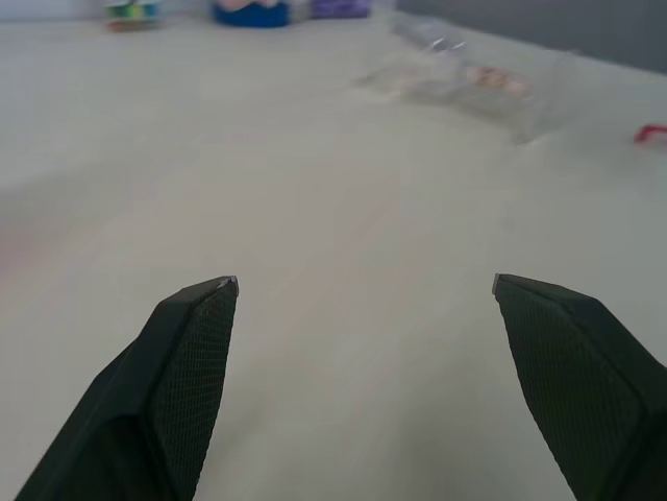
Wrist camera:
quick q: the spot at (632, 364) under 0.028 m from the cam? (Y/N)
N

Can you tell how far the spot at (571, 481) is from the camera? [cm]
7.1 cm

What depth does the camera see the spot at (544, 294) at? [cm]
8.2 cm

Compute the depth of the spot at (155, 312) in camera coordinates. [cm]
7.5 cm

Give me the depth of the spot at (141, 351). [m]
0.065 m

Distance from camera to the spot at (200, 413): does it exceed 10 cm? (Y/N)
N

